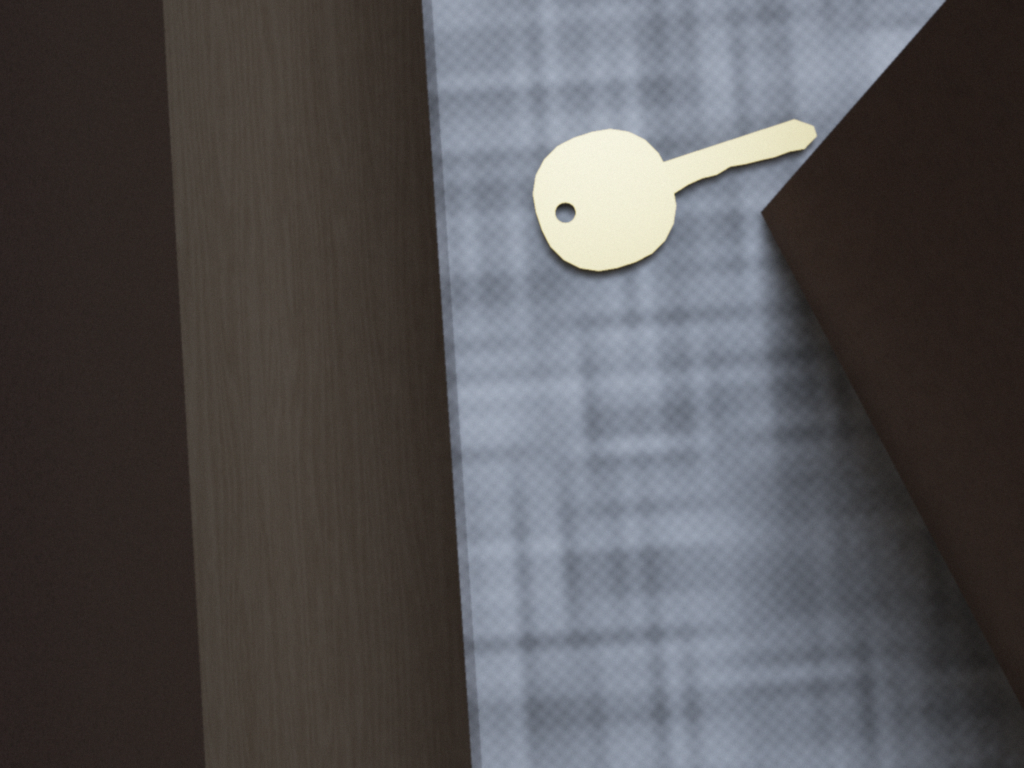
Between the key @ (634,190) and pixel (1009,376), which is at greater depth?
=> the key @ (634,190)
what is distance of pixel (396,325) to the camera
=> about 1062 mm
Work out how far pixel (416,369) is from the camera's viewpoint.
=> about 1060 mm
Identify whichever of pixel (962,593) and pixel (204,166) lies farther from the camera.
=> pixel (204,166)
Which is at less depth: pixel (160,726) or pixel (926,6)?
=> pixel (926,6)
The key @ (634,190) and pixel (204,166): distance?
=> about 791 mm
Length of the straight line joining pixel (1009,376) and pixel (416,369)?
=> about 848 mm
